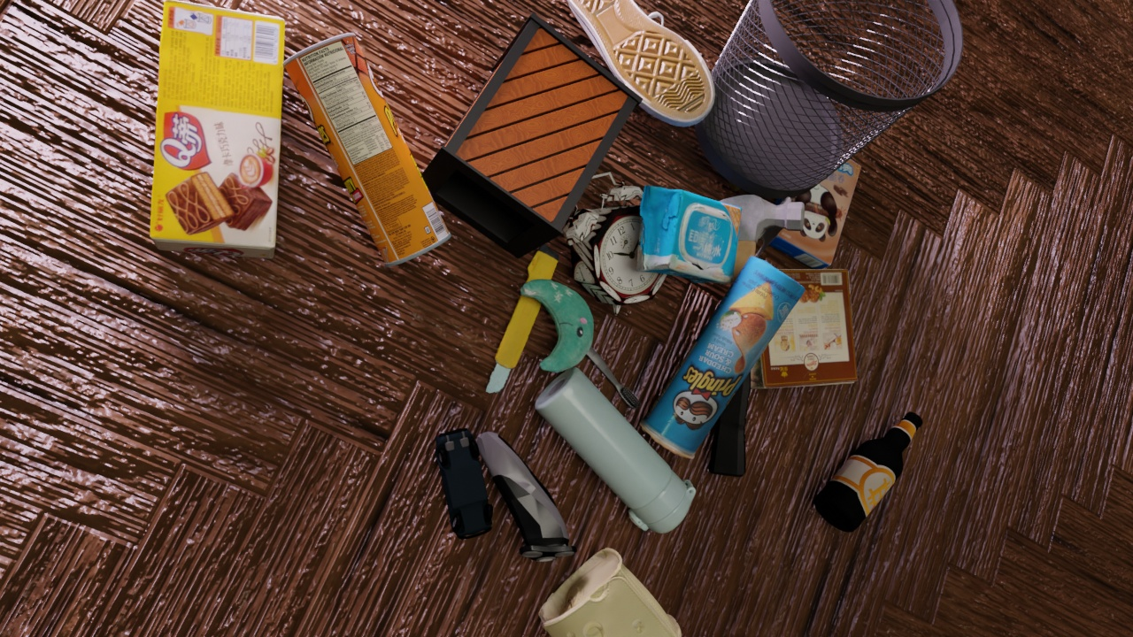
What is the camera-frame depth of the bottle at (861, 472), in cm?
102.5
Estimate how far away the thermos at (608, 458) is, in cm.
89.7
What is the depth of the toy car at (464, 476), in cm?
84.7
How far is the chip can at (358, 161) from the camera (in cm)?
80.6
